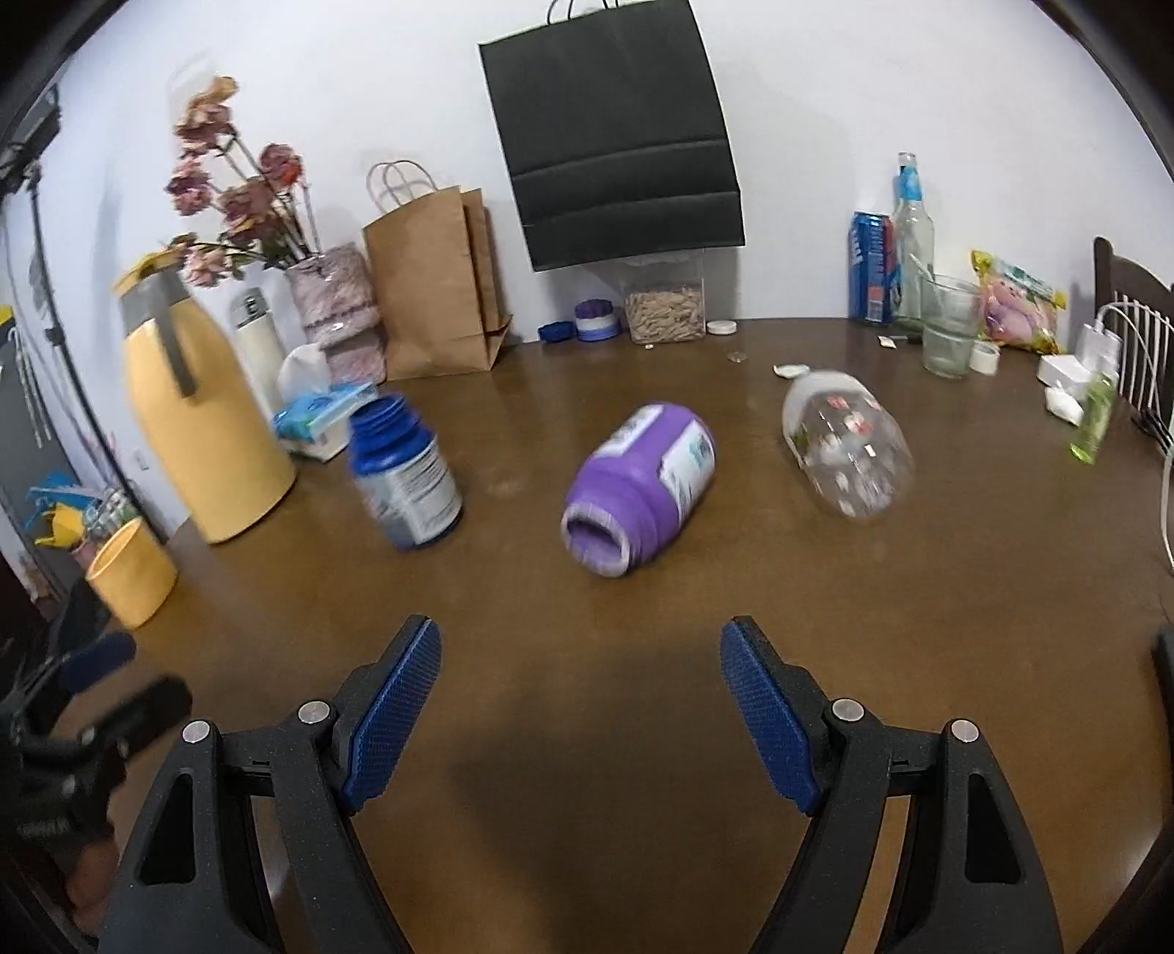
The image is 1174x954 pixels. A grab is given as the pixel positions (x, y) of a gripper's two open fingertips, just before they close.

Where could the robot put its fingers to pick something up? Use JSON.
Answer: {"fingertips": [[558, 500], [688, 542]]}

